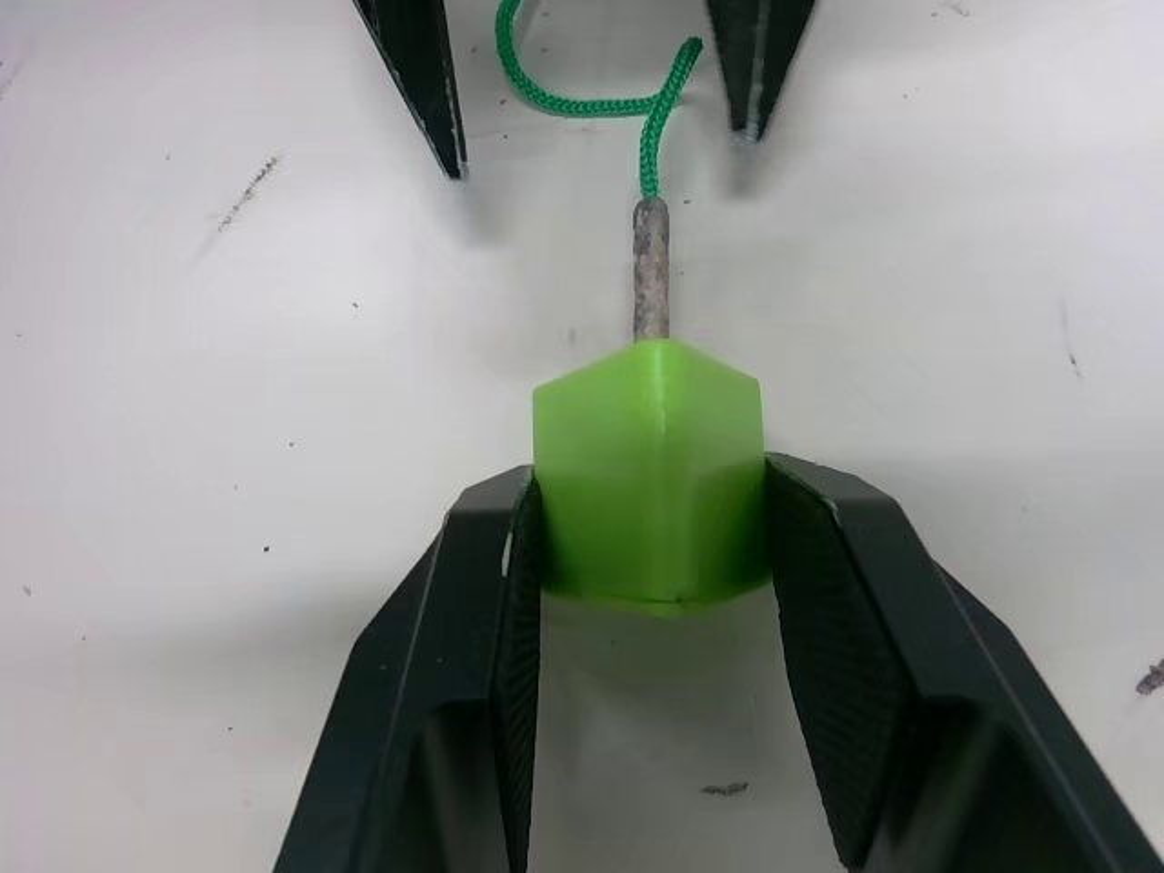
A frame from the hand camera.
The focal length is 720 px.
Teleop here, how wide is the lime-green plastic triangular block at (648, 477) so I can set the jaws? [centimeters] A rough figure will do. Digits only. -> 3
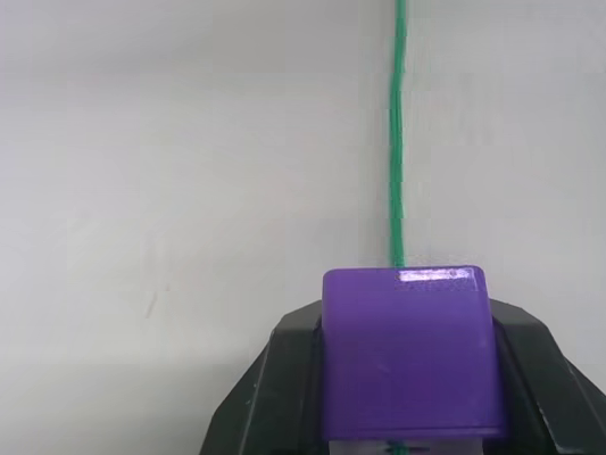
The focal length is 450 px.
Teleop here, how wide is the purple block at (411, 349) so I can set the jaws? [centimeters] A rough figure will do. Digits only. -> 3
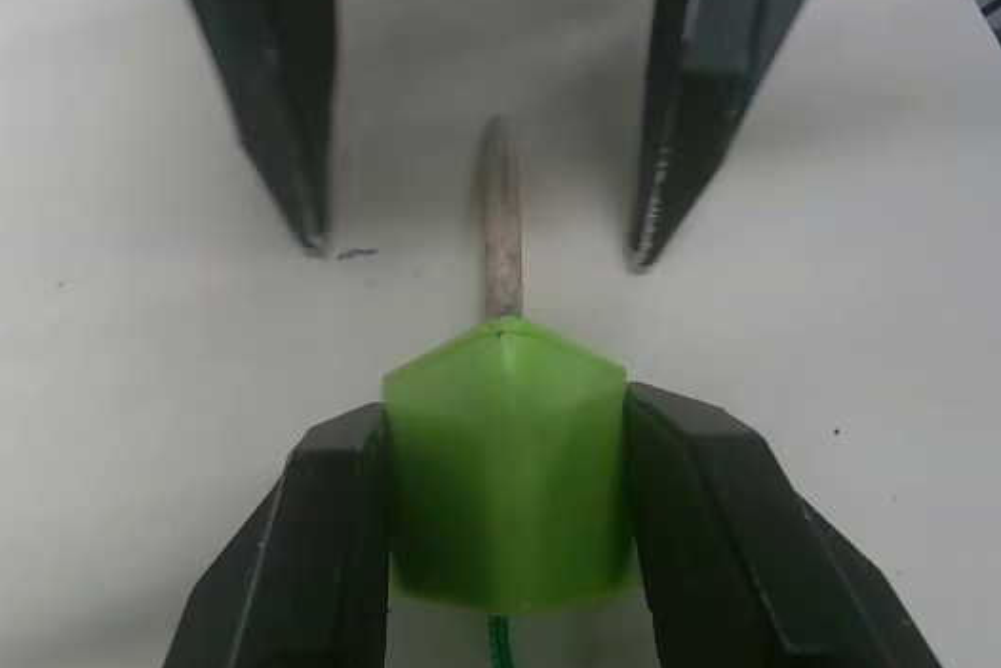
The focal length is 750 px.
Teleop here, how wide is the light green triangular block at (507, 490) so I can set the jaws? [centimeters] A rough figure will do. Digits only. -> 3
